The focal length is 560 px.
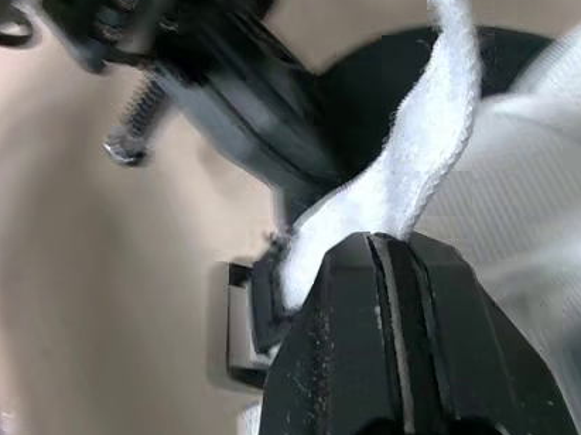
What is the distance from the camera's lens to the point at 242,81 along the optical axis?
139mm

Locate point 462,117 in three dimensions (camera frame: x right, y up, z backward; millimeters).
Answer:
(27, 16, -83)

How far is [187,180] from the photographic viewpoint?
24.4cm

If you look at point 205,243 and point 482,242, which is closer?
point 482,242

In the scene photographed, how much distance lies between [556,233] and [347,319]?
6.2 centimetres

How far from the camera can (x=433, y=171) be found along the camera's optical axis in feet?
0.28

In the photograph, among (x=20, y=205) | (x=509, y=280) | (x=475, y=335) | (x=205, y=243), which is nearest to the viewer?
(x=475, y=335)

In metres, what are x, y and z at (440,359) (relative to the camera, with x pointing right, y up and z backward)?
(0.017, -0.016, -0.061)

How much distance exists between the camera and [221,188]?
232 mm

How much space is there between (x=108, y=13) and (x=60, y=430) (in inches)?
7.49

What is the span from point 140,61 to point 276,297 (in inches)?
2.89

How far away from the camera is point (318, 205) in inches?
5.33

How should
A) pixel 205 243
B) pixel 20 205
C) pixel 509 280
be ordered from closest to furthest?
pixel 509 280 < pixel 205 243 < pixel 20 205

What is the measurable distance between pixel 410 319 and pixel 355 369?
10 millimetres

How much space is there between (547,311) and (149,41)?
4.53 inches

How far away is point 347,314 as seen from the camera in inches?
2.66

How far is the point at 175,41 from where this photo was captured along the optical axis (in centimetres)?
14.6

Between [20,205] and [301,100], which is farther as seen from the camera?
[20,205]

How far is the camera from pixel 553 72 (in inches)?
4.66

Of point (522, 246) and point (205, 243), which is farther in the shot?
point (205, 243)

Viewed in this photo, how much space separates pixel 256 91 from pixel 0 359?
0.21 m

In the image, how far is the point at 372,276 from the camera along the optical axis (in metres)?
0.07

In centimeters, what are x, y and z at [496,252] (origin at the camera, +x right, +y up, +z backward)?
(4.3, -0.7, -11.1)
